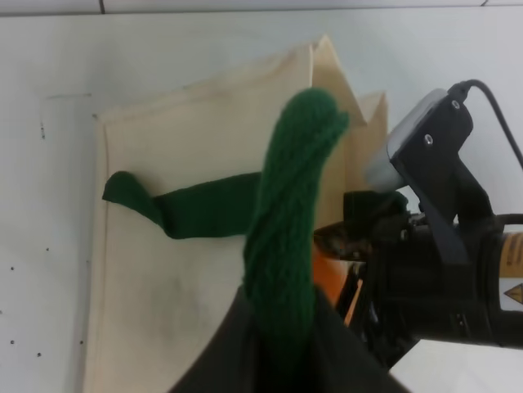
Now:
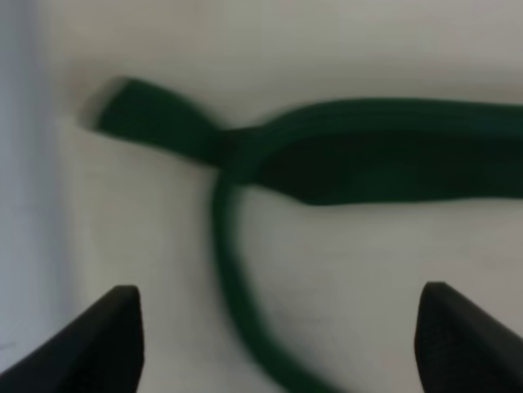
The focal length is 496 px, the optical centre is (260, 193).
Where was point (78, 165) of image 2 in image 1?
[85, 223]
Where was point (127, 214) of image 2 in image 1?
[112, 255]
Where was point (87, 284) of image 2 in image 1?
[78, 300]
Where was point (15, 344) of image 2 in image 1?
[21, 341]
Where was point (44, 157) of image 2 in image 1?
[64, 217]
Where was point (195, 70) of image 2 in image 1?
[164, 172]
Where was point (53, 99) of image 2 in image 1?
[75, 183]
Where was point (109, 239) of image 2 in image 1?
[98, 271]
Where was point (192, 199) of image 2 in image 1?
[154, 247]
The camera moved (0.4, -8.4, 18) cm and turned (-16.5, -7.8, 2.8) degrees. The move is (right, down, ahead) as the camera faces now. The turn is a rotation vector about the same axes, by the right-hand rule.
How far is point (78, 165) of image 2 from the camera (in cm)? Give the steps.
Same point in image 1: (85, 223)
Lens distortion: small
Without the rotation = (85, 223) rotated by (16.5, 7.8, -2.8) degrees = (153, 86)
Parallax in y = 86 - 165 = -79 px
Pixels from centre = 86 - 193 = -107 px
Depth = (focal length * move down - pixels from centre * move ahead) / parallax = (496 * (-8.4) - (-107) * 18) / (-79) = (-4166.4 - (-1926)) / (-79) = -2240.4 / (-79) = 28.4 cm
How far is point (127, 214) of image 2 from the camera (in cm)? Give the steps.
Same point in image 1: (112, 255)
Lens distortion: small
Without the rotation = (112, 255) rotated by (16.5, 7.8, -2.8) degrees = (183, 117)
Parallax in y = 117 - 214 = -97 px
Pixels from centre = 117 - 193 = -76 px
Depth = (focal length * move down - pixels from centre * move ahead) / parallax = (496 * (-8.4) - (-76) * 18) / (-97) = (-4166.4 - (-1368)) / (-97) = -2798.4 / (-97) = 28.8 cm
